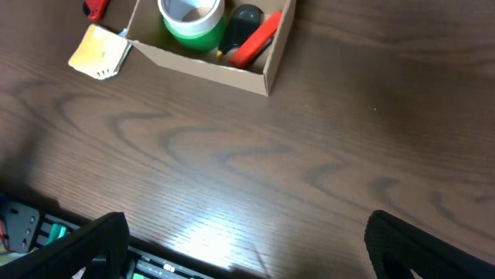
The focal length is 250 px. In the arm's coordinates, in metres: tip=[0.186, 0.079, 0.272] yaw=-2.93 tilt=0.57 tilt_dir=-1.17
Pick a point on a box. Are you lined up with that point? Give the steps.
Box: pixel (213, 68)
Where the gripper would land: (268, 186)
Gap right in the image: about -0.065 m
Gap up in the image: about 0.151 m
Image right, in the arm's axes = (cos(yaw), sin(yaw)) = (cos(-2.93), sin(-2.93)) = (-0.978, -0.210)
Image up, in the arm's axes = (-sin(yaw), cos(yaw)) = (0.210, -0.978)
Move = gap right * image right + gap up * image up = -0.065 * (-0.978, -0.210) + 0.151 * (0.210, -0.978) = (0.095, -0.134) m
Target = tip + move = (0.186, 0.079) + (0.095, -0.134) = (0.281, -0.055) m
Distance to move = sqrt(0.095^2 + (-0.134)^2) = 0.164 m
Lined up (within 0.02 m)? 0.164 >= 0.02, so no
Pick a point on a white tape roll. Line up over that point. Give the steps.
White tape roll: pixel (191, 28)
Where the gripper would land: (268, 186)
Gap right in the image: about -0.093 m
Gap up in the image: about 0.202 m
Image right, in the arm's axes = (cos(yaw), sin(yaw)) = (cos(-2.93), sin(-2.93)) = (-0.978, -0.210)
Image up, in the arm's axes = (-sin(yaw), cos(yaw)) = (0.210, -0.978)
Move = gap right * image right + gap up * image up = -0.093 * (-0.978, -0.210) + 0.202 * (0.210, -0.978) = (0.133, -0.178) m
Target = tip + move = (0.186, 0.079) + (0.133, -0.178) = (0.319, -0.099) m
Distance to move = sqrt(0.133^2 + (-0.178)^2) = 0.222 m
Lined up before moving (within 0.02 m)? 0.222 >= 0.02, so no
